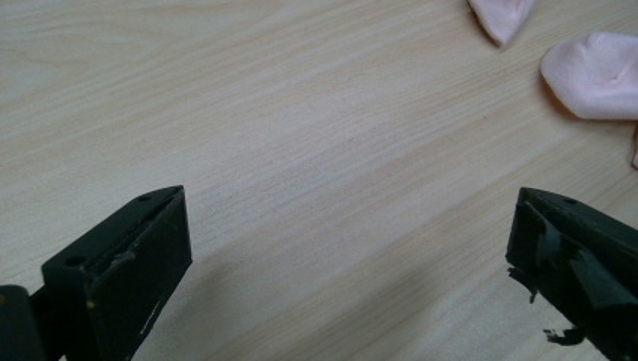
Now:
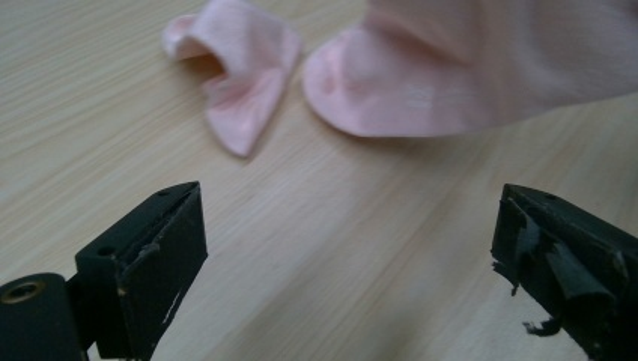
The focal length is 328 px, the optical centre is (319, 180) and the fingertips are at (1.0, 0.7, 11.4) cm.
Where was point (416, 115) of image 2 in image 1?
out of view
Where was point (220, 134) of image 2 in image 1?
[486, 17]
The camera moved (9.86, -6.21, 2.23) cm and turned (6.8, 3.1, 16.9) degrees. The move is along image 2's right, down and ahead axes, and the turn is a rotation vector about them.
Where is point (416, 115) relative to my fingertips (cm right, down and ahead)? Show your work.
Same point in image 1: out of view, so can't triangulate
Estimated depth: about 15.4 cm
Right of the camera = (x - centre x) * depth / focal length = (416 - 319) * 15.4 / 328 = 4.6 cm
Down from the camera = (y - centre y) * depth / focal length = (115 - 180) * 15.4 / 328 = -3.1 cm
Offset = (right, down, depth) - fingertips = (4.6, -3.1, 15.4) - (1.0, 0.7, 11.4) = (3.6, -3.8, 4.0) cm
Is that point where the fingertips would close? no
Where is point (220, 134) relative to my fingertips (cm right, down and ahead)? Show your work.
Same point in image 1: (486, 17)
Lens distortion: small
Corrected for the turn = (486, 17) rotated by (-6.8, -3.1, -16.9) degrees = (411, 30)
Disparity in x = 411 - 220 = 191 px
Pixels from centre = 411 - 319 = 92 px
Depth = (focal length * move right - pixels from centre * move ahead) / disparity = (328 * 9.86 - 92 * 2.23) / 191 = (3234.08 - 205.16) / 191 = 3028.92 / 191 = 15.9 cm
Right of the camera = (x - centre x) * depth / focal length = (220 - 319) * 15.9 / 328 = -4.8 cm
Down from the camera = (y - centre y) * depth / focal length = (134 - 180) * 15.9 / 328 = -2.2 cm
Offset = (right, down, depth) - fingertips = (-4.8, -2.2, 15.9) - (1.0, 0.7, 11.4) = (-5.8, -2.9, 4.5) cm
Is that point where the fingertips would close? no
